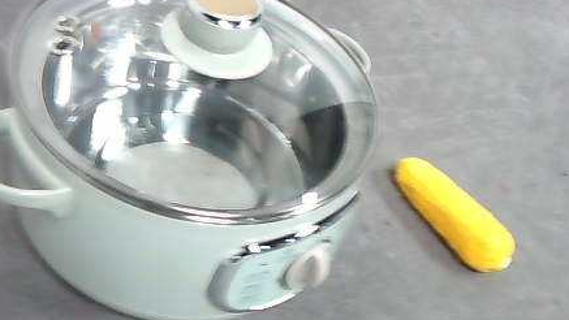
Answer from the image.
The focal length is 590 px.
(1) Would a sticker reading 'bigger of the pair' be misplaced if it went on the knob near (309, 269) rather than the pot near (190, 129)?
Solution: yes
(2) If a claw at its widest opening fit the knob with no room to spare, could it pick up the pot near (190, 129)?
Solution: no
